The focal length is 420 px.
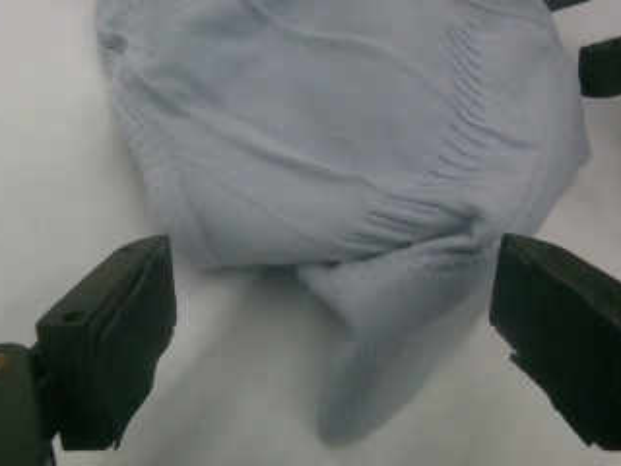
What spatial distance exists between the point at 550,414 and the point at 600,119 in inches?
7.81

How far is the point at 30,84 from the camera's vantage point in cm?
17.2

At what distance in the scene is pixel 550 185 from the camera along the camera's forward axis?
4.76 inches

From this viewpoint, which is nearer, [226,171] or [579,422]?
[579,422]

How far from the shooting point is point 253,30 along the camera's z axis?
0.437 feet

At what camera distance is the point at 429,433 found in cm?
13.5

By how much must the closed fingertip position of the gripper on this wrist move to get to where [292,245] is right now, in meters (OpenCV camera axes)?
(-0.009, -0.004, -0.011)

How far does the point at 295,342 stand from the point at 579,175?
18.4cm

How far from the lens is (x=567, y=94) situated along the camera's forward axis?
156 mm

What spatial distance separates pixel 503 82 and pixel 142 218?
137 mm

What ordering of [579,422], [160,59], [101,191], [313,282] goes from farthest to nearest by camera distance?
[101,191], [160,59], [313,282], [579,422]

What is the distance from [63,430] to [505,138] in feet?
0.435

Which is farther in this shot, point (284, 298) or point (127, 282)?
point (284, 298)

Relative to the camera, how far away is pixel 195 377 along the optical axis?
0.417 ft

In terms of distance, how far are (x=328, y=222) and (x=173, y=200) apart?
0.045 metres

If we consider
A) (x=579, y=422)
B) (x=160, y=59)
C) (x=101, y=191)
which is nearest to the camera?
(x=579, y=422)

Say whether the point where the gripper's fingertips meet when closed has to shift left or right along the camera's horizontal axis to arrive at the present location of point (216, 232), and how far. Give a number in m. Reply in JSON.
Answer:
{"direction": "left", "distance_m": 0.030}

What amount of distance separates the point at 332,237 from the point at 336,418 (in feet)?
0.208

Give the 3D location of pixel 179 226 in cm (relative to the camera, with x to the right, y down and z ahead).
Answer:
(-3.6, -0.2, 11.5)

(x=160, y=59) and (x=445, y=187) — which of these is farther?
(x=160, y=59)

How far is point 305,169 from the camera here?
109 mm

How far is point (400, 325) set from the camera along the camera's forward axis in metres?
0.103

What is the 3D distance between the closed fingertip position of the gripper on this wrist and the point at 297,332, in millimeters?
40

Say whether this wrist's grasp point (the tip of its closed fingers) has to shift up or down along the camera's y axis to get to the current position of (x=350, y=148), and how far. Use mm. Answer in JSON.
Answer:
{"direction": "up", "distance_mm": 30}

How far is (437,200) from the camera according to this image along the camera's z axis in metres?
0.102

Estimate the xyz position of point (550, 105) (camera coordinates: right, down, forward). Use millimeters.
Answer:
(83, -44, 149)

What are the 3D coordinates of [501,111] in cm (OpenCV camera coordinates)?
(6.4, -4.0, 14.3)
